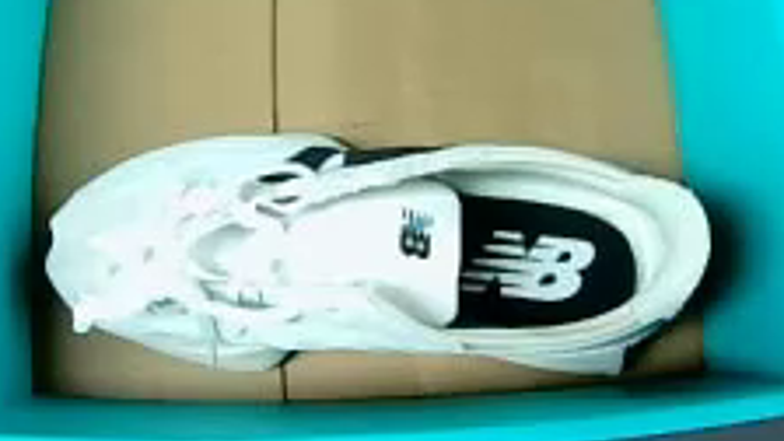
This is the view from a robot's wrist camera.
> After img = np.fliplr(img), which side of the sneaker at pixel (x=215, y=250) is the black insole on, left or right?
Left.
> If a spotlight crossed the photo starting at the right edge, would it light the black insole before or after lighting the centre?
Before.
